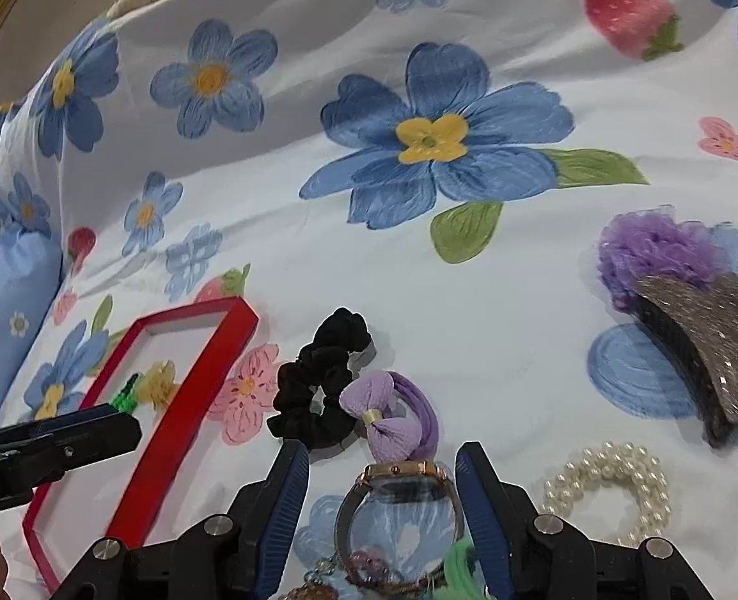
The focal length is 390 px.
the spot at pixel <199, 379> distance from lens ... 26.2 cm
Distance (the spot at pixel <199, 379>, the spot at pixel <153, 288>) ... 27.5 cm
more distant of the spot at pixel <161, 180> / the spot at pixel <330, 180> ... the spot at pixel <161, 180>
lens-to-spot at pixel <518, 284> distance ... 22.7 cm
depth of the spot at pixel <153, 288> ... 47.0 cm
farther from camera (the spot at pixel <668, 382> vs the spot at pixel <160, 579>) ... the spot at pixel <668, 382>
